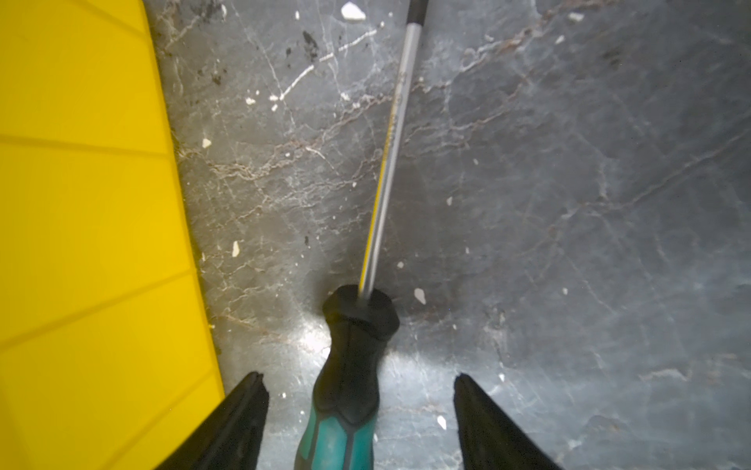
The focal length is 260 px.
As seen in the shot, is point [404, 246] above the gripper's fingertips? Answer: Yes.
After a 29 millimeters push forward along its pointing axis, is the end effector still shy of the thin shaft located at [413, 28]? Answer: yes
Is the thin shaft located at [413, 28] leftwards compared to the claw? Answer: no
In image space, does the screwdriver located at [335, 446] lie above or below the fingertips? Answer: In the image, the screwdriver located at [335, 446] is below the fingertips.
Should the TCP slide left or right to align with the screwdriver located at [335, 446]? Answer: It's left for the screwdriver located at [335, 446].
